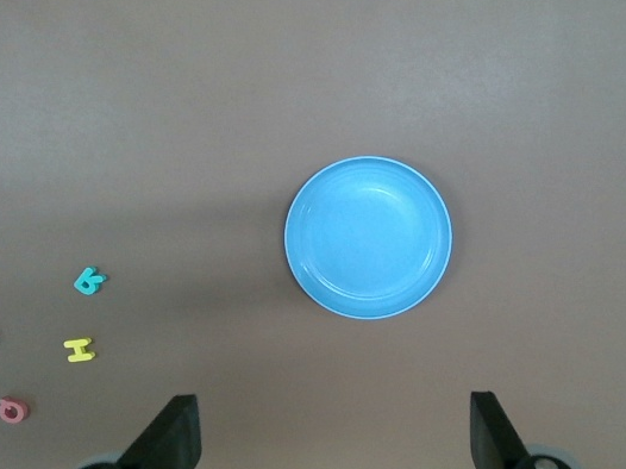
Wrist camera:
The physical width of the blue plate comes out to 19.7 centimeters.
